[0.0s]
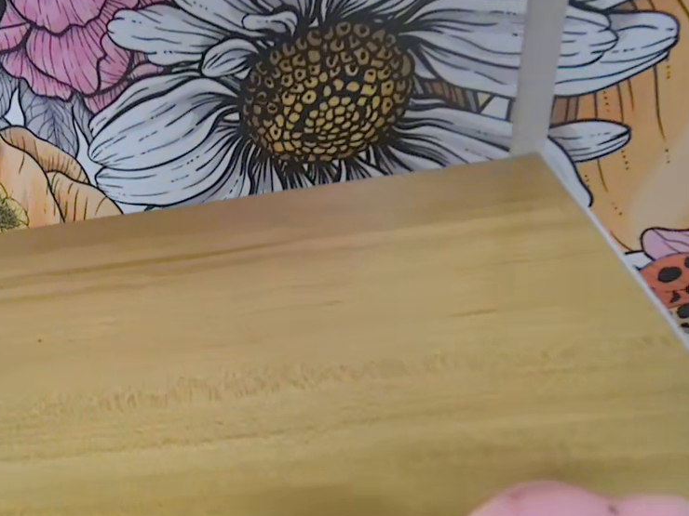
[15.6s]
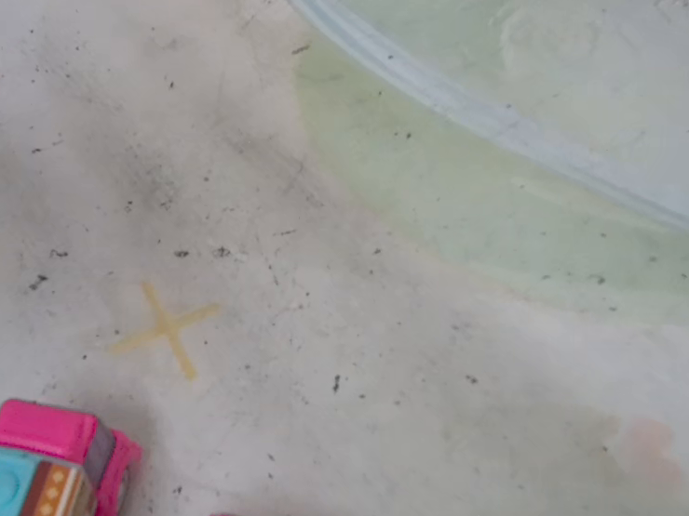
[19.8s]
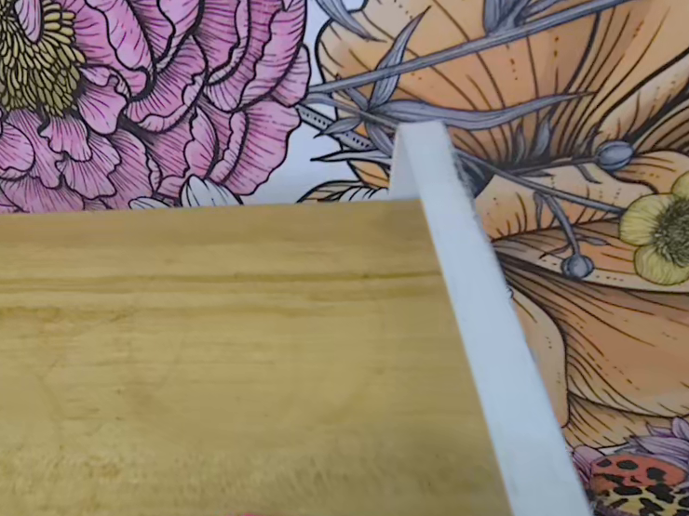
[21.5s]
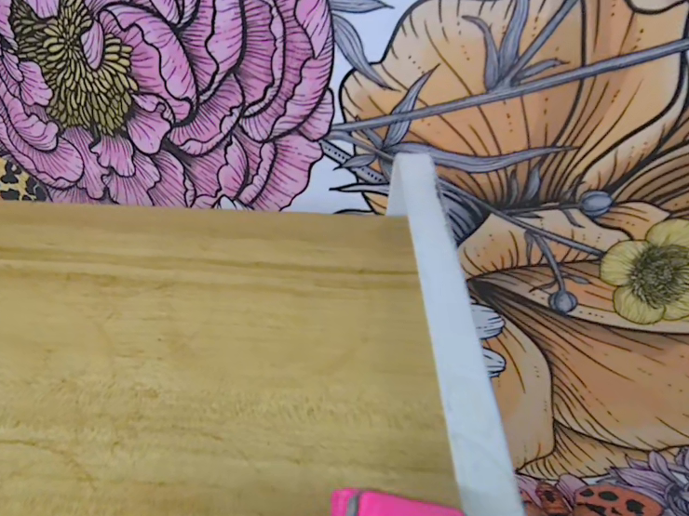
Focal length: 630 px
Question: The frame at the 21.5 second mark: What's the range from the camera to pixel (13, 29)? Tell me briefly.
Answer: Looks like 40.7cm.

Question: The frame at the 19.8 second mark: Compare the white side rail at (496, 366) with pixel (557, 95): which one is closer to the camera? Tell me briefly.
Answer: The closer one is the white side rail at (496, 366).

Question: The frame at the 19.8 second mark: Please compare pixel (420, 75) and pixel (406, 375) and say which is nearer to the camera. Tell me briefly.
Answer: Closer: pixel (406, 375)

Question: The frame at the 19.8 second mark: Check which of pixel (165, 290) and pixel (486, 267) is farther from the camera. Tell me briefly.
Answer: Pixel (165, 290) lies farther out.

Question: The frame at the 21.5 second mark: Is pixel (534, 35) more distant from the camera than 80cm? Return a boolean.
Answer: False

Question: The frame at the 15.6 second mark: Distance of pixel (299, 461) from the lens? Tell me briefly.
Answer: 14.1cm or so.

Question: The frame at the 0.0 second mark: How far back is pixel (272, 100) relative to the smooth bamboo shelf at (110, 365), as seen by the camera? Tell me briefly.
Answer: It's 22.4cm deeper.

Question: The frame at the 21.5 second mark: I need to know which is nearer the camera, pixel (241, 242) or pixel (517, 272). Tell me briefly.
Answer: The nearer one is pixel (241, 242).

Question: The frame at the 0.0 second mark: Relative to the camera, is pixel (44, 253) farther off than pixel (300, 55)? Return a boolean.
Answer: False

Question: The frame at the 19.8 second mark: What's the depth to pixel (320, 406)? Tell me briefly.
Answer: It's roughly 14.7cm from the lens.

